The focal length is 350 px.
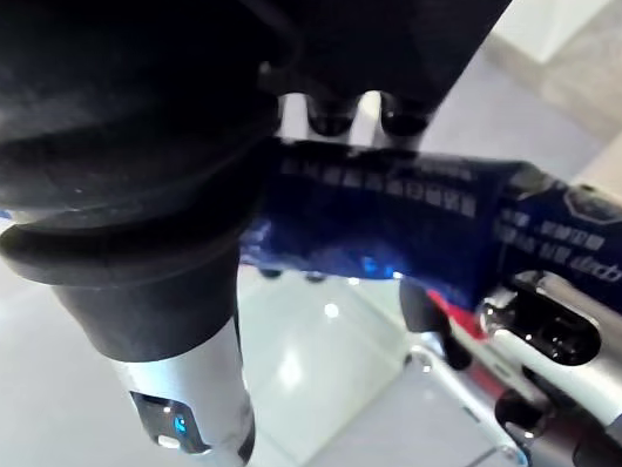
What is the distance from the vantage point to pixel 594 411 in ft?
0.288

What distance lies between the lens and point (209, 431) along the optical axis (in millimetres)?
133

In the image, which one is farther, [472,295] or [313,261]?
[313,261]

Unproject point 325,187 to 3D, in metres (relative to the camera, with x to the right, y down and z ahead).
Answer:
(0.005, -0.015, 0.116)

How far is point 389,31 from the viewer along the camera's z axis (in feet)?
0.221

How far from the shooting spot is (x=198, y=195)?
6.3 centimetres

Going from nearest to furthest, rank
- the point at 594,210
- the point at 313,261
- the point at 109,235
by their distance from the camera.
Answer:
1. the point at 109,235
2. the point at 594,210
3. the point at 313,261

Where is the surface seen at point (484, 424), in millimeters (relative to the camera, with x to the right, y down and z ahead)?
(66, 73, 135)

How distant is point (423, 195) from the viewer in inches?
3.77

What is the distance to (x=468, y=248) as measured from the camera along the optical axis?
0.284 ft

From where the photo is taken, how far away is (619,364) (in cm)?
8.3

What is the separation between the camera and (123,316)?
8.9 centimetres

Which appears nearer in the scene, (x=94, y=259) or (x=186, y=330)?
(x=94, y=259)

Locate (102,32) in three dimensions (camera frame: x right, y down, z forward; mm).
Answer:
(-23, -23, 40)

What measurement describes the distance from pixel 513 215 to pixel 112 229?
8.5 cm

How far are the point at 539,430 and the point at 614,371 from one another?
57mm

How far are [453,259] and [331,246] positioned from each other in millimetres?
39

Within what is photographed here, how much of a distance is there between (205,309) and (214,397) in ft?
0.168

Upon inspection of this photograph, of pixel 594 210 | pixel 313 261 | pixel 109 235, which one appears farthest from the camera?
pixel 313 261

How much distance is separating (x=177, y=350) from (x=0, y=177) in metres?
0.066

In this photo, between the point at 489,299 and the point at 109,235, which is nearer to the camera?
the point at 109,235

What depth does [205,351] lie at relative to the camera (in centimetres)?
11.4

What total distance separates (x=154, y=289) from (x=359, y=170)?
0.226 feet
